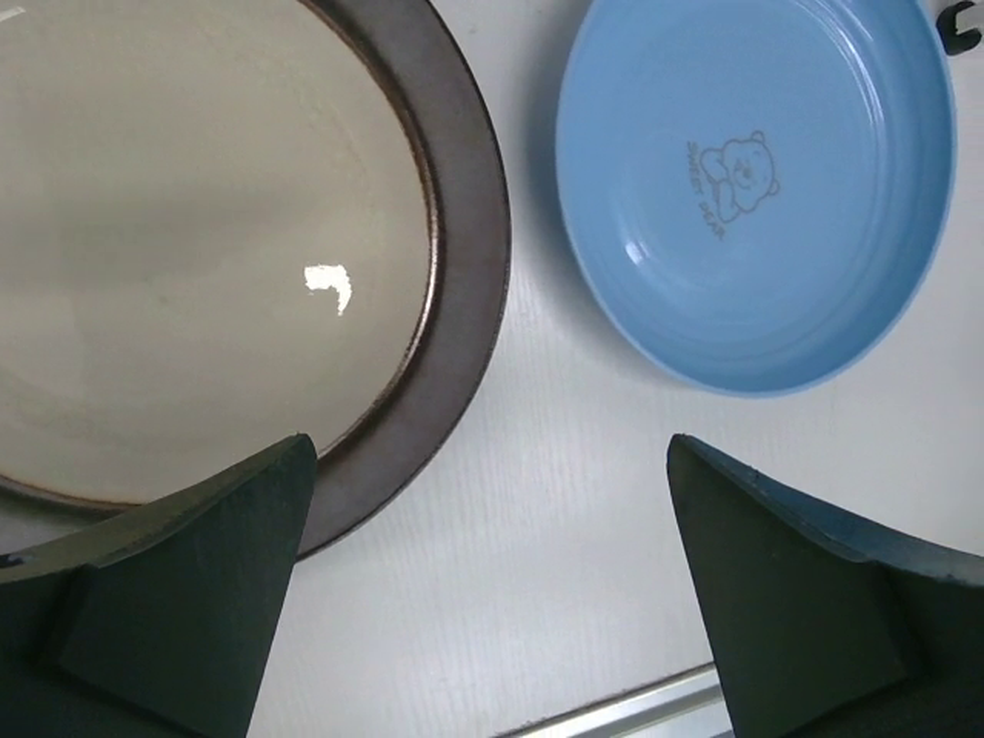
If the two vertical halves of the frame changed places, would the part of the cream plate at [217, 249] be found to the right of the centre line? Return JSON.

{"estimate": "yes"}

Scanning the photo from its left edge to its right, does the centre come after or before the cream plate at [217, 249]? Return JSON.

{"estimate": "after"}

